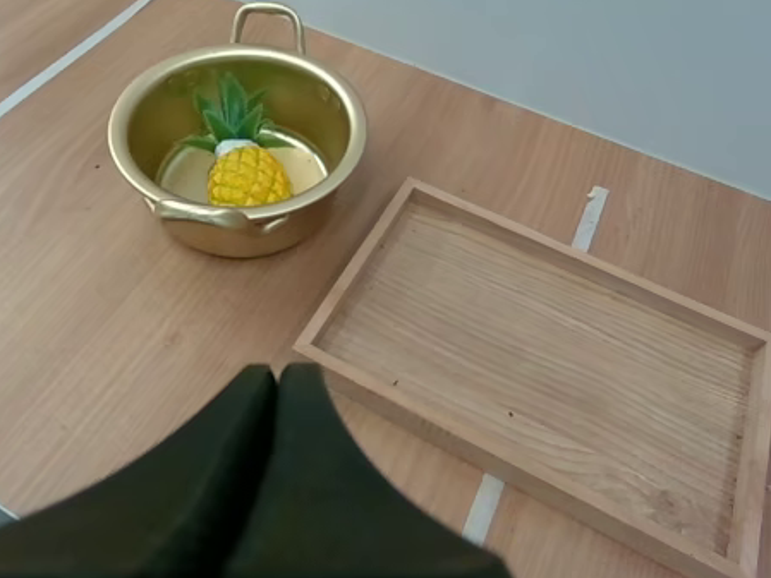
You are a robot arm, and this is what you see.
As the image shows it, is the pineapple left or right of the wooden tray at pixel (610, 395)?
left
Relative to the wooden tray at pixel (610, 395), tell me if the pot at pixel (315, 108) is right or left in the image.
left
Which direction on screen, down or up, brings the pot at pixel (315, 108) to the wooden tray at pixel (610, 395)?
down
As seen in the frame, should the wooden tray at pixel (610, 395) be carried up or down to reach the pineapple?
up
